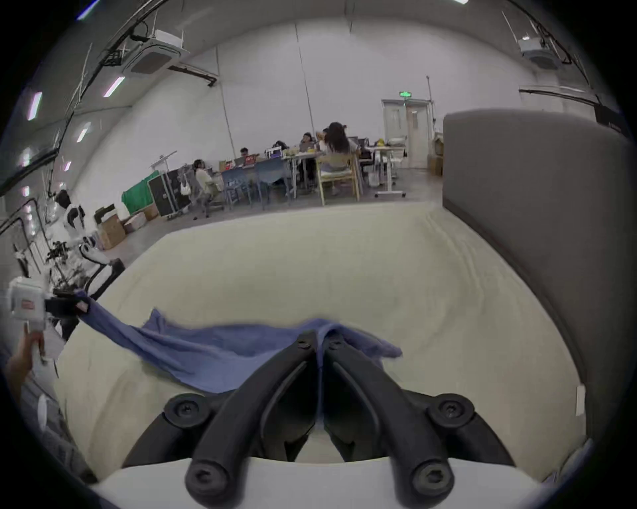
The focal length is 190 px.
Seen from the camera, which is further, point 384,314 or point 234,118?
point 234,118

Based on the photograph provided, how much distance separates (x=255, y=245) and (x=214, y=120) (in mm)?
6381

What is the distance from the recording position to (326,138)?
6.894 ft

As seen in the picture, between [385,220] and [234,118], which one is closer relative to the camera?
[385,220]

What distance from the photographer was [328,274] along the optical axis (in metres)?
0.538

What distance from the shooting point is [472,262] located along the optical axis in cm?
46.3

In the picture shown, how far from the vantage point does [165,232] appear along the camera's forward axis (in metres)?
3.354

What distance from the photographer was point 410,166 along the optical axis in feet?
16.626

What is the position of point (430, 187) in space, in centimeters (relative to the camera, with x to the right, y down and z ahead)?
(220.7, -132.1, 314.4)

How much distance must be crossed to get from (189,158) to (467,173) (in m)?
7.562

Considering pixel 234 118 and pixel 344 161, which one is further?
pixel 234 118

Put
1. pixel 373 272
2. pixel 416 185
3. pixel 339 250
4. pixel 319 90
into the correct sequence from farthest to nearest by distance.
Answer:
1. pixel 319 90
2. pixel 416 185
3. pixel 339 250
4. pixel 373 272

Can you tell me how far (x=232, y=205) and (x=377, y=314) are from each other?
13.245 feet

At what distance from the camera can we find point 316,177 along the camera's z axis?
3878mm

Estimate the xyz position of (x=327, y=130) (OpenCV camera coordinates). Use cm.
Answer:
(12.2, -159.7, 207.9)

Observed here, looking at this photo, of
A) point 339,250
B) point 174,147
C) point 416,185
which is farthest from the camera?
point 174,147

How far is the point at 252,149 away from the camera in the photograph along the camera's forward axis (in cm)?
499.3

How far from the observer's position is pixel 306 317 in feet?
1.367

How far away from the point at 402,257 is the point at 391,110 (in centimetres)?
584.6

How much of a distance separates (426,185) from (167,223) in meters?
6.355

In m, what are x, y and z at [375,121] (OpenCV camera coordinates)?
(1.621, -3.767, 4.330)

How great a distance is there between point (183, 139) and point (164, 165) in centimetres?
150.1

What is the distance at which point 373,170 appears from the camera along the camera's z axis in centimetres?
366.3
